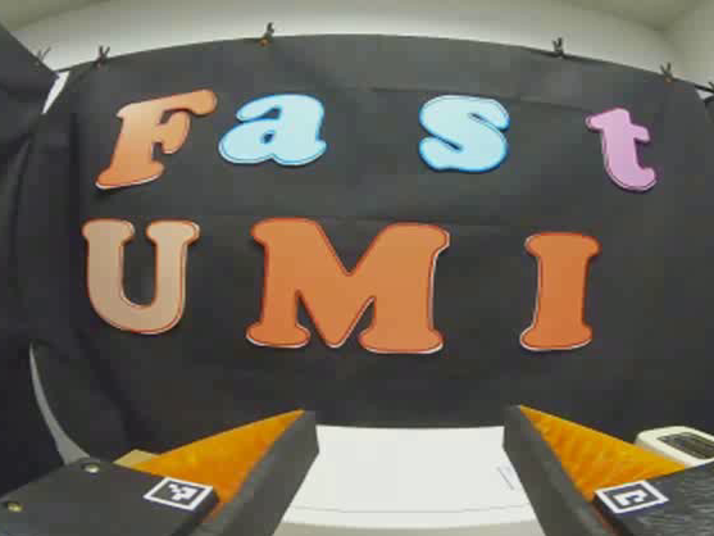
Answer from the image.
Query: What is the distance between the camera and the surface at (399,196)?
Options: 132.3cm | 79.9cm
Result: 79.9cm
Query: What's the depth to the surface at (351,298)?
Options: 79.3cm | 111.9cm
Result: 79.3cm
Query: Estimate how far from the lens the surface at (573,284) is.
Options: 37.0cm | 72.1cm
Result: 72.1cm
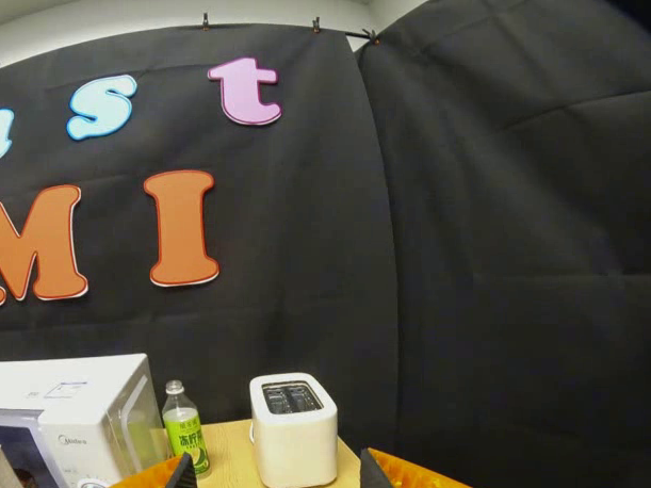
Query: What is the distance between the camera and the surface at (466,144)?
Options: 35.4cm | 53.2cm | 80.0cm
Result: 80.0cm
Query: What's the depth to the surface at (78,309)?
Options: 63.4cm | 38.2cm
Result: 63.4cm
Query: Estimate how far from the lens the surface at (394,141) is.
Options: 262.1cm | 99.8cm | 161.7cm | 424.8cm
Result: 99.8cm
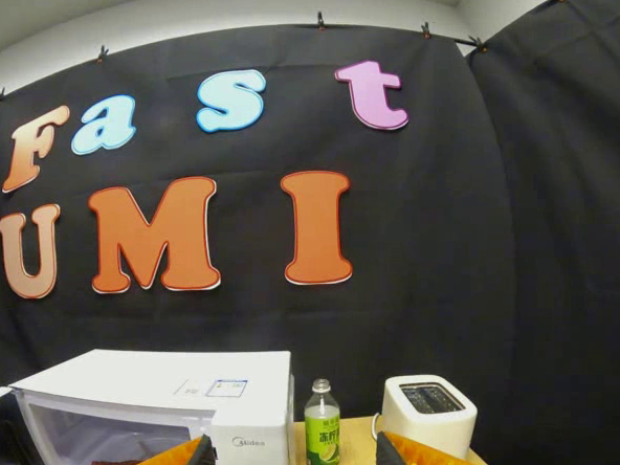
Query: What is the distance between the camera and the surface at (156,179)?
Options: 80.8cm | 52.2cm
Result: 80.8cm
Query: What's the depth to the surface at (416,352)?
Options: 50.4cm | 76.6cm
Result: 76.6cm
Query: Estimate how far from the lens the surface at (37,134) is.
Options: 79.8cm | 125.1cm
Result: 79.8cm
